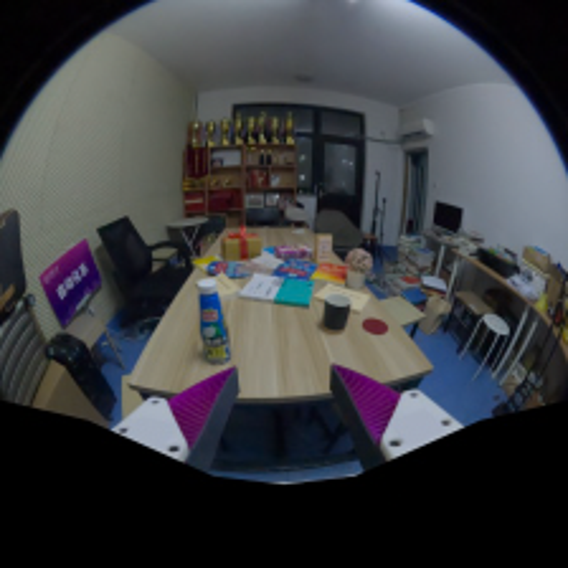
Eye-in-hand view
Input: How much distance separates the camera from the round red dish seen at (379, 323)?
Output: Depth: 715 mm.
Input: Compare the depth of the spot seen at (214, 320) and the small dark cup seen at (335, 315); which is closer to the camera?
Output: That's the spot seen at (214, 320).
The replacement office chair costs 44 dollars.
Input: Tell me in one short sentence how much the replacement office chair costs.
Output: The replacement office chair costs 44 dollars.
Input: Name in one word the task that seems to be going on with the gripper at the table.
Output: Manipulation
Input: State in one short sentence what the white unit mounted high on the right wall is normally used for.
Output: It is normally used to cool or heat the air in a room.
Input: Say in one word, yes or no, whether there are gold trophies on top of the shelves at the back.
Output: Yes
